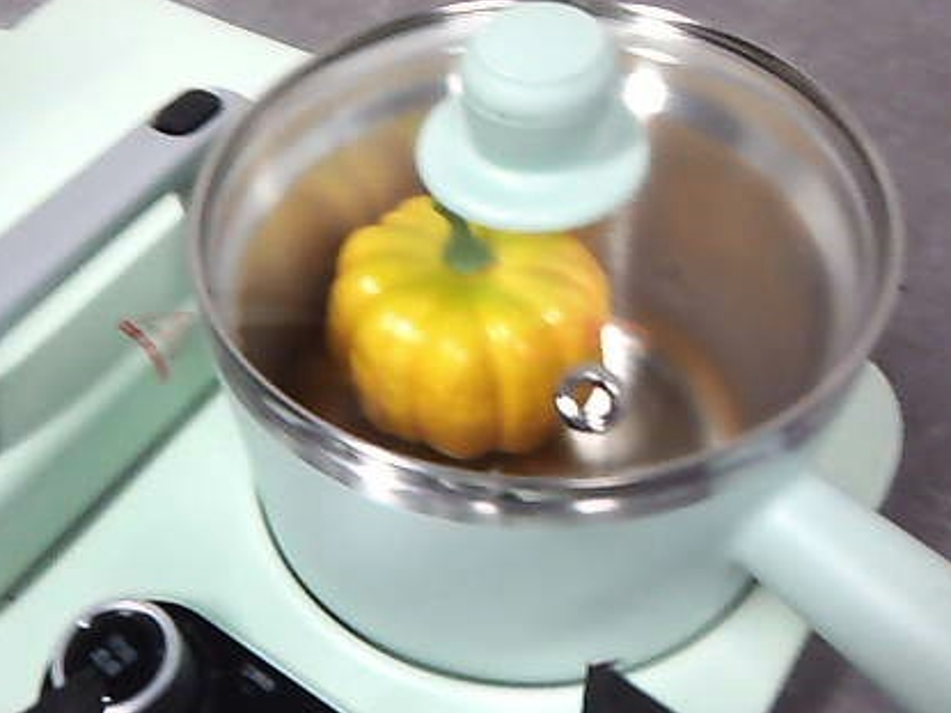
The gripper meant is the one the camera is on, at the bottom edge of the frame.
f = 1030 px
Along the approach direction, how far must the gripper still advance to reach the pumpkin near <470, 335>, in centimeters? Say it as you would aloud.

sixteen centimetres

Give the lateral move that would center the gripper on the lid near <535, 115>. Measure in centimeters. Say it as you would aloud.

right by four centimetres

So is the pumpkin near <470, 335> left of the fingers, or right of them?

right

